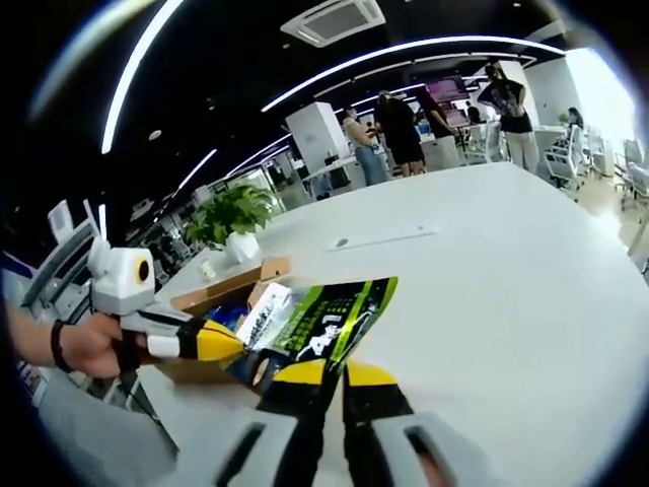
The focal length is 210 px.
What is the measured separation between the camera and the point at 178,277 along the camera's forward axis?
1257 mm

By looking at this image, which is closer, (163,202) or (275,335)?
(275,335)

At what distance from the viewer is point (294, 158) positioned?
18.621 ft

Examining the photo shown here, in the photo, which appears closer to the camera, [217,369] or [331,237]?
[217,369]

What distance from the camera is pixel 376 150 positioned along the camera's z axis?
2542mm

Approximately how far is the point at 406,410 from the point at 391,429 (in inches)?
0.57

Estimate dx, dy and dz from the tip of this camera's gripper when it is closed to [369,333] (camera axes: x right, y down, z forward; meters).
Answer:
(0.039, 0.046, 0.157)

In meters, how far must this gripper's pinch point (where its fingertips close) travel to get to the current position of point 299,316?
0.062

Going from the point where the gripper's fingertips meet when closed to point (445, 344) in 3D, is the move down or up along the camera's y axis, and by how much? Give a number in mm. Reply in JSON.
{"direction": "down", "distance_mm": 44}

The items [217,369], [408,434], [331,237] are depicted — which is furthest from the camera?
[331,237]

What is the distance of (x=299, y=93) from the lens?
3.872 m

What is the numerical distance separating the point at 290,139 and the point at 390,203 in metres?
6.001

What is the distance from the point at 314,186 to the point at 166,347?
15.144ft

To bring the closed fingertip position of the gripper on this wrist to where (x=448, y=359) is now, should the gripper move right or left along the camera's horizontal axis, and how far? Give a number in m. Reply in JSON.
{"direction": "right", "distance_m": 0.118}

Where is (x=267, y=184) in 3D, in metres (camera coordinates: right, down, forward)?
(-2.078, -2.400, 6.141)

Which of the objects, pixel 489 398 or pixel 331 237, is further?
pixel 331 237

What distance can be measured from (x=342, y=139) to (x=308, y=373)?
6130mm

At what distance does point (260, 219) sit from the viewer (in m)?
0.795

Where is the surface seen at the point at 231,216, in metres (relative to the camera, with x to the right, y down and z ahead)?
(-0.372, -0.162, 0.705)

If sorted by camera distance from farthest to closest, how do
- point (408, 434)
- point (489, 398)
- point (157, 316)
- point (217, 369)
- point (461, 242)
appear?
point (461, 242), point (217, 369), point (157, 316), point (489, 398), point (408, 434)

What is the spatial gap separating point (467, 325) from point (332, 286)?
184 mm

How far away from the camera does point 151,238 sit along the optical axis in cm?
428.5

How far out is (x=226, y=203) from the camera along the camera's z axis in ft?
2.257

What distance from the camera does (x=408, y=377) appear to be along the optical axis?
20.2cm

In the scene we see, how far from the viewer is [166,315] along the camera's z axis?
0.174 m

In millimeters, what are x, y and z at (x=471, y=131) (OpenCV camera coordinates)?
(2914, -2754, 3218)

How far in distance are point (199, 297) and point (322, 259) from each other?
1.242 ft
